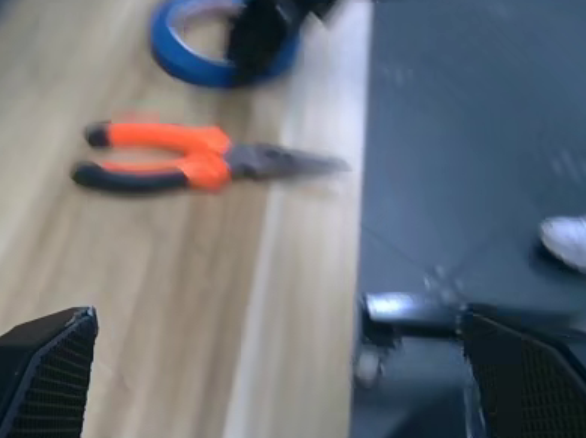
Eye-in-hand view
| viewer distance to pixel (231, 98) | 417 mm |
| viewer distance to pixel (262, 125) | 400 mm |
| viewer distance to pixel (190, 170) | 347 mm |
| viewer distance to pixel (229, 261) | 317 mm |
| viewer distance to pixel (61, 133) | 377 mm |
| viewer distance to pixel (324, 402) | 267 mm |
| Euclidean pixel (231, 98)–pixel (229, 261) | 146 mm |
| spatial distance pixel (61, 133) to pixel (262, 125) | 131 mm |
